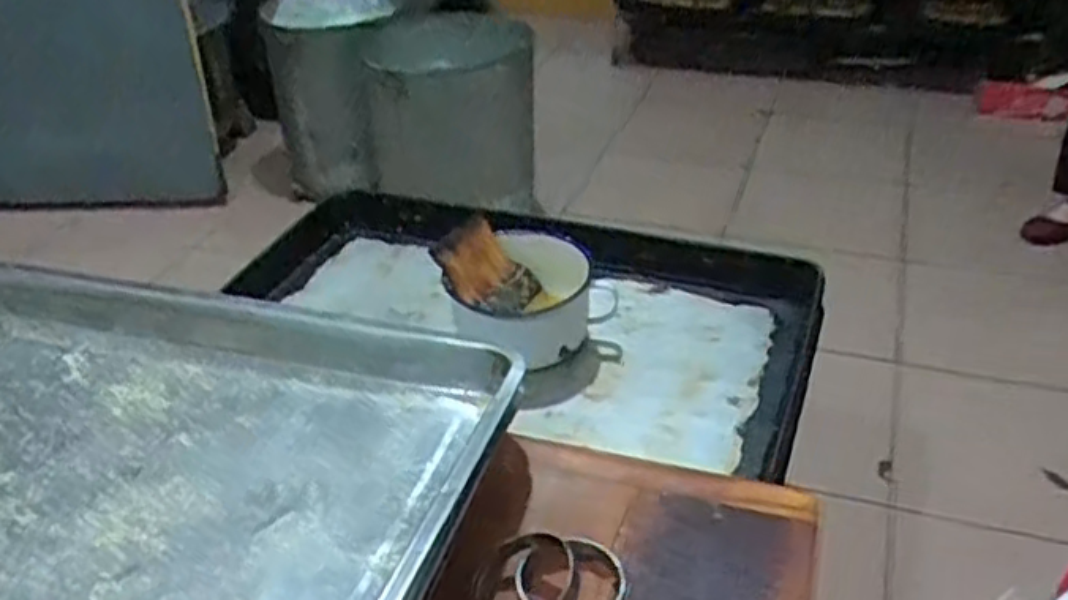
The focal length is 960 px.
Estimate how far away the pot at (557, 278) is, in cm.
95.2
